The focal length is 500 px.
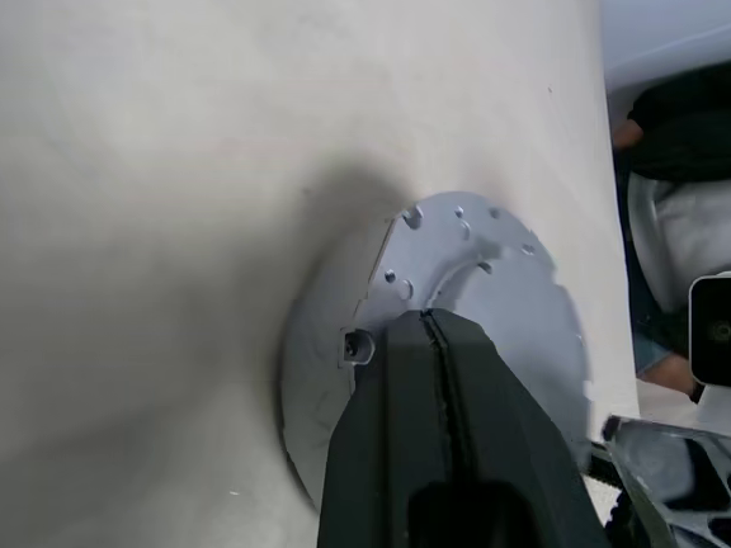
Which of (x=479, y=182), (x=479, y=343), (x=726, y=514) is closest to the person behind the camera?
(x=479, y=343)

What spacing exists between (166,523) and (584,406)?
0.359 feet

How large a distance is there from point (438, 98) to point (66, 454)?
181mm

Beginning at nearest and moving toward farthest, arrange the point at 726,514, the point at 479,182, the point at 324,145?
the point at 726,514
the point at 324,145
the point at 479,182

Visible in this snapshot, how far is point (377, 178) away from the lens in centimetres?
16.1

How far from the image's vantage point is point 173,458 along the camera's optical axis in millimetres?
92

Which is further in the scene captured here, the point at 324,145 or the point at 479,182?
the point at 479,182

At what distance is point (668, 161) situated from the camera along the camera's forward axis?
2.816ft

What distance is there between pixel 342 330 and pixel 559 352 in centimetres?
7.0

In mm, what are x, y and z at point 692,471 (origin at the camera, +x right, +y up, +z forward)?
(76, -46, 113)

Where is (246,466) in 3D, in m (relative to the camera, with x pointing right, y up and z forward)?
(-0.025, -0.041, 0.105)

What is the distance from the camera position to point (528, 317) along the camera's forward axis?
0.133m

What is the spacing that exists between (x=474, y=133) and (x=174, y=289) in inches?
6.90

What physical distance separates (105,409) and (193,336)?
0.021 m

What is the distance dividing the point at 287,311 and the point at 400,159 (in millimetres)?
80

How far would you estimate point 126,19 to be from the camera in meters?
0.096

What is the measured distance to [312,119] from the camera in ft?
0.456

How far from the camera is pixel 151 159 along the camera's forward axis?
9.6 centimetres

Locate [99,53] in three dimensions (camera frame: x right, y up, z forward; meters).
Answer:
(-0.048, 0.040, 0.090)

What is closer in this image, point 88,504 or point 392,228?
point 88,504

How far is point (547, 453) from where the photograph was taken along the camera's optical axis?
2.40 inches

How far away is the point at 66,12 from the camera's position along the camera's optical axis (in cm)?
8.6
